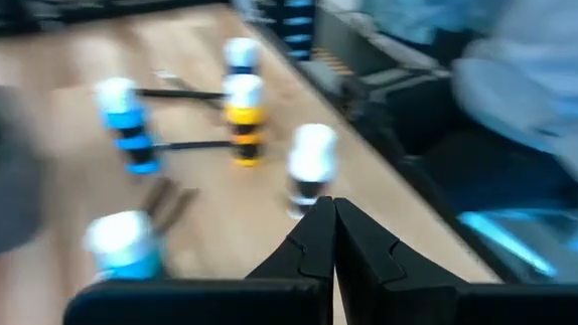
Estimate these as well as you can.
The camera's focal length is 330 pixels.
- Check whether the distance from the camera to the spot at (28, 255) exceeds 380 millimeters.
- no
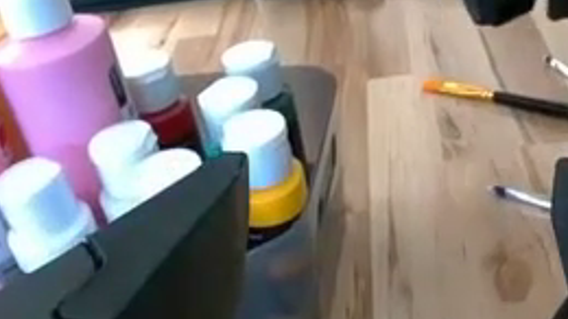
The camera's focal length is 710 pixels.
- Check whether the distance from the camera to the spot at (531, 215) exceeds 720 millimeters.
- no
